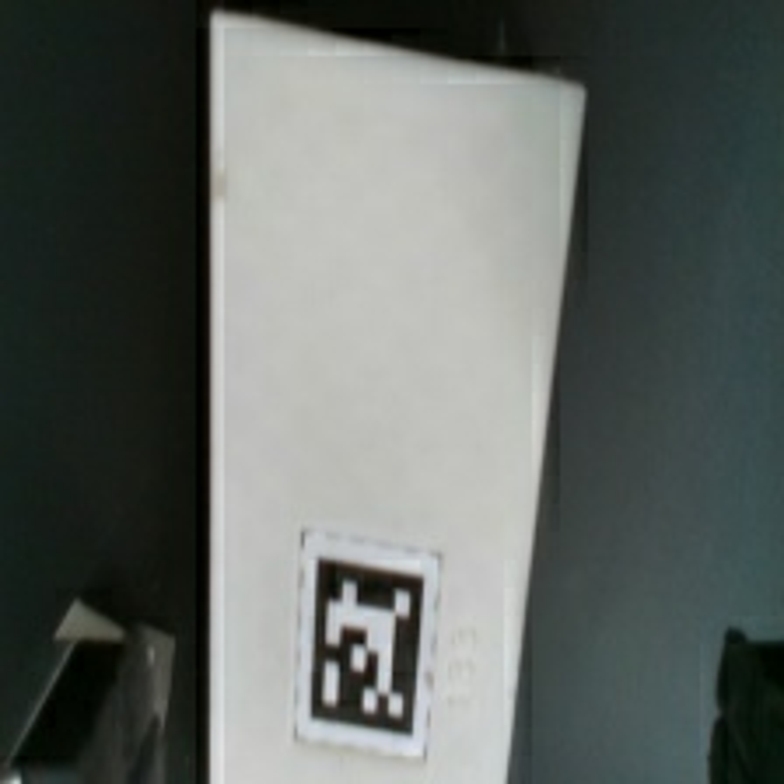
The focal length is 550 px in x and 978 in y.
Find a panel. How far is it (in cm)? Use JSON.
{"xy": [386, 351], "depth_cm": 9.4}
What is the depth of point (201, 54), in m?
0.116
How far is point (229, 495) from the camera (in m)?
0.099
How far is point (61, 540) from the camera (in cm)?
13.6
